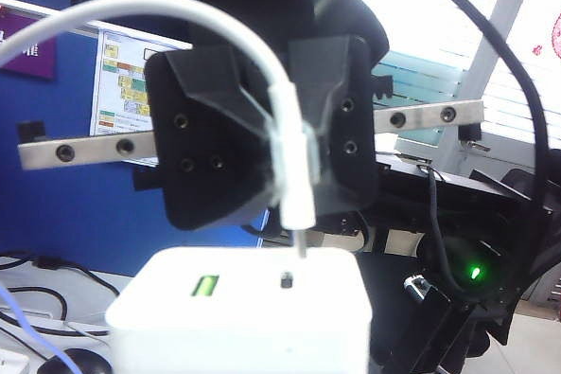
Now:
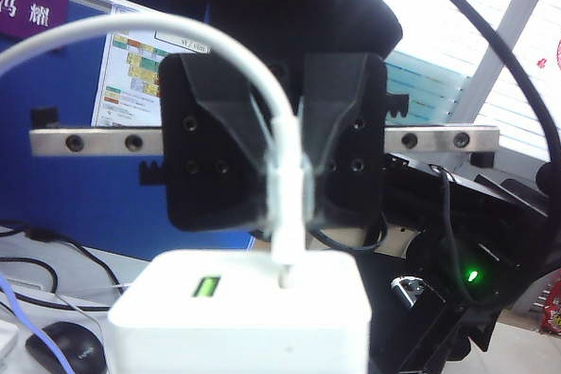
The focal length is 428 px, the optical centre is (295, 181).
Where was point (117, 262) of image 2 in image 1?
[125, 284]
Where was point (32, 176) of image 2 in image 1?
[35, 205]
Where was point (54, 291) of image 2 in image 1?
[64, 318]
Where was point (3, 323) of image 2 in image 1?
[12, 354]
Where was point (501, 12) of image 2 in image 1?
[492, 3]
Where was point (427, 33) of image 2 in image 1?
[419, 30]
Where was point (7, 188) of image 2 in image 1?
[11, 219]
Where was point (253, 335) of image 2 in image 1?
moved
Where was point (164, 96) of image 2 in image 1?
moved
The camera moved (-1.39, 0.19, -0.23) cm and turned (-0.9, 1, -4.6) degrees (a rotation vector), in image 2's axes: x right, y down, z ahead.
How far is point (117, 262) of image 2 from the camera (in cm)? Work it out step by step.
In image 1: (125, 284)
Lens distortion: small
Without the rotation = (125, 284) rotated by (0.9, -1, 4.6) degrees = (109, 263)
Shift in x = 109 - 117 = -8 px, too small to triangulate
Depth ≈ 79.8 cm
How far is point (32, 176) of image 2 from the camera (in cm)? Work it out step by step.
In image 1: (35, 205)
Lens distortion: small
Without the rotation = (35, 205) rotated by (0.9, -1, 4.6) degrees = (24, 177)
Shift in x = 24 - 32 = -8 px, too small to triangulate
Depth ≈ 74.9 cm
